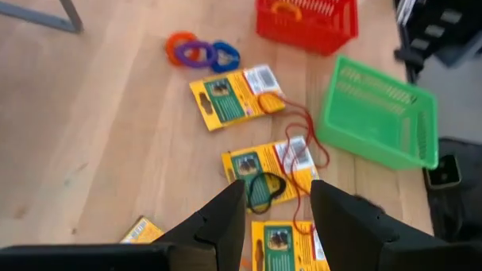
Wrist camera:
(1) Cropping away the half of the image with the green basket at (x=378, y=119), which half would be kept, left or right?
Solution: left
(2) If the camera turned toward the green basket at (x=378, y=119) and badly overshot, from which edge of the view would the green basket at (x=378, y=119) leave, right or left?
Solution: left
